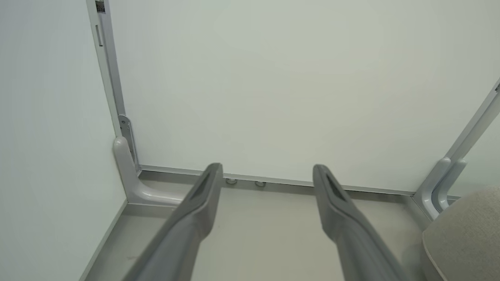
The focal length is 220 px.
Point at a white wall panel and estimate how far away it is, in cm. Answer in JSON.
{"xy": [264, 92], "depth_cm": 56.4}
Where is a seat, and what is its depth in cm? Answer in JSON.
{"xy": [481, 244], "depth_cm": 42.7}
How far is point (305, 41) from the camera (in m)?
0.500
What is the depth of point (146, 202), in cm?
57.0
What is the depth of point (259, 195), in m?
0.778
